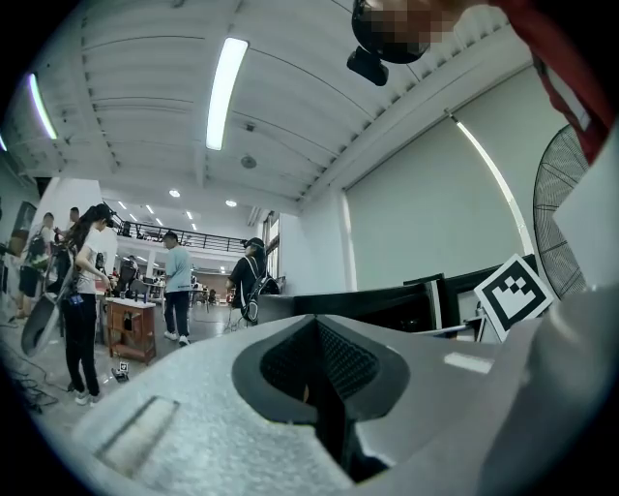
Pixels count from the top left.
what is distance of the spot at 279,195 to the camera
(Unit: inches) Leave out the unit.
114.7
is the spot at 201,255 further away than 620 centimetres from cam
No.
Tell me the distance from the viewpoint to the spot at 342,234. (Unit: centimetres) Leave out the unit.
198.8
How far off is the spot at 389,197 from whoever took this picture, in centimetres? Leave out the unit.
158.9
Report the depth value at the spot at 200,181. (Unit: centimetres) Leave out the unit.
199.2
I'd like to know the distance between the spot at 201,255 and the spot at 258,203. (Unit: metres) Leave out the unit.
3.551
